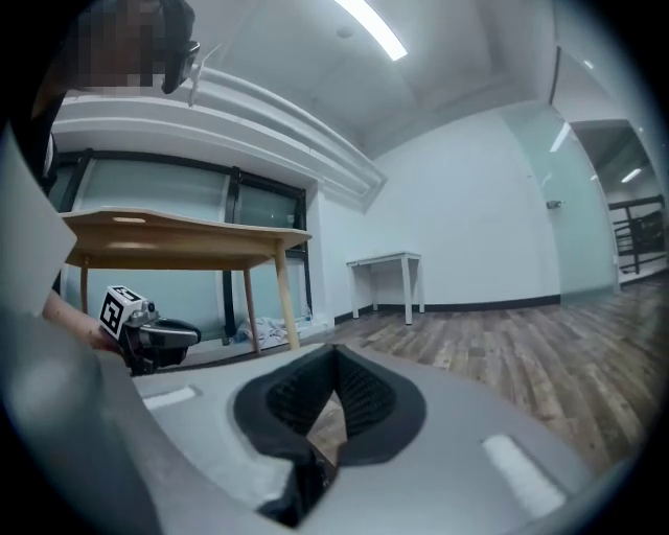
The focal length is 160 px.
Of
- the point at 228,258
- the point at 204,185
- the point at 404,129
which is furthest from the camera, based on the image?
the point at 404,129

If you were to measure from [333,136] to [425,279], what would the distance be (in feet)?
6.830

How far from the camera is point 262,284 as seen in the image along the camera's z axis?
1580 millimetres

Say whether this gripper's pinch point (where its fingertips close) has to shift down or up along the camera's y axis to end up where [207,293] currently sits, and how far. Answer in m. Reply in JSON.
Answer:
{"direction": "down", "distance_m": 0.187}

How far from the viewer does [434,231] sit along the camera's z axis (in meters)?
1.827

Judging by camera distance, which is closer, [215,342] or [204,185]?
[215,342]

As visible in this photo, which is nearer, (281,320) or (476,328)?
(476,328)

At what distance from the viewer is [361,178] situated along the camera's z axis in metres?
2.283

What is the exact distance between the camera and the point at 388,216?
2.318m

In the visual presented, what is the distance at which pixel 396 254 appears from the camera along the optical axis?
1.608m

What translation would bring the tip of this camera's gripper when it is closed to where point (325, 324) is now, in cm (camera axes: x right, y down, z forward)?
(-11.0, 58.3, 157.8)

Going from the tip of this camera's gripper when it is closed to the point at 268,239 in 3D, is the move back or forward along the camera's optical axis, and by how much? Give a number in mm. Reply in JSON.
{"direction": "forward", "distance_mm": 547}

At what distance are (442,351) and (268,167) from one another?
7.717 ft

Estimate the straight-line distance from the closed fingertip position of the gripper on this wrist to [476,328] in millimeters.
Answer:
1586

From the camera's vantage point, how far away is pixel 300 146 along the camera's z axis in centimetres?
158.4

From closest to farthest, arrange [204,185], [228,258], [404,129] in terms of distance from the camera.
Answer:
[228,258], [204,185], [404,129]

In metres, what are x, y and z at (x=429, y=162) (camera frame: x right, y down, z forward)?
(1.320, -1.492, 1.799)

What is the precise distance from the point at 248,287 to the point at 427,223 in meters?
2.176

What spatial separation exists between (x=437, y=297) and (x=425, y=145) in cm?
219.8

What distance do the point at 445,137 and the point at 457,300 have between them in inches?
88.64

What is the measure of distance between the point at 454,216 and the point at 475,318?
1210mm

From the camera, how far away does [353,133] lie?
2.581 m

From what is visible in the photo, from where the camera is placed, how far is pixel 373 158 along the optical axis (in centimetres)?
249.7

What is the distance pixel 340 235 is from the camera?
2.130 metres

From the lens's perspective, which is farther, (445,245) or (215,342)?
(445,245)

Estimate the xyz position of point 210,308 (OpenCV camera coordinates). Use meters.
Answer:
(-1.165, 0.386, 1.208)

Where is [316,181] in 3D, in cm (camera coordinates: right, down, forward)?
(-26.2, -113.0, 190.4)
